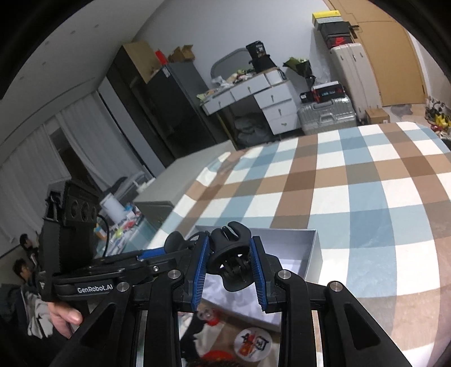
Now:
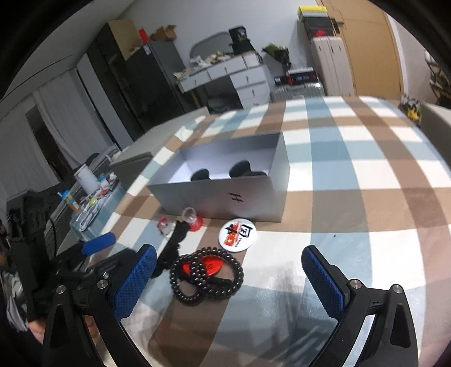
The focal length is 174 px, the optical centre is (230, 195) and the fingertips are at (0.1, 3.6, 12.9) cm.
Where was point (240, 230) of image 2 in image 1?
[256, 342]
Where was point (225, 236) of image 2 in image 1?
[240, 345]
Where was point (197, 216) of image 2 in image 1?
[214, 313]
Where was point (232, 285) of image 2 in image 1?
out of view
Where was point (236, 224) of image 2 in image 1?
[252, 334]
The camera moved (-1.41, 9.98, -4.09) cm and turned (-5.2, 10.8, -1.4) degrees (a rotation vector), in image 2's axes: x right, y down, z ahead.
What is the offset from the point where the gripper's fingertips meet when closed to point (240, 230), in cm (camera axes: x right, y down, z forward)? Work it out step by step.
Same point in image 1: (256, 342)
Lens distortion: too large to triangulate
Depth ≈ 18.7 cm
Right of the camera = (x - centre x) · depth / focal length = (240 - 230) · 18.7 / 174 = 1.1 cm
Down from the camera = (y - centre y) · depth / focal length = (230 - 195) · 18.7 / 174 = 3.8 cm
From the fingertips = (right, down, depth) - fingertips = (1.1, 3.8, 18.7) - (0.1, 3.6, 12.9) = (1.0, 0.2, 5.8) cm
Between the fingers? no
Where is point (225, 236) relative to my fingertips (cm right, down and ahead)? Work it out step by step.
Same point in image 1: (240, 345)
Lens distortion: too large to triangulate
Depth ≈ 18.8 cm
Right of the camera = (x - centre x) · depth / focal length = (225 - 230) · 18.8 / 174 = -0.5 cm
Down from the camera = (y - centre y) · depth / focal length = (236 - 195) · 18.8 / 174 = 4.4 cm
From the fingertips = (right, down, depth) - fingertips = (-0.5, 4.4, 18.8) - (0.1, 3.6, 12.9) = (-0.6, 0.8, 5.9) cm
Between the fingers? no
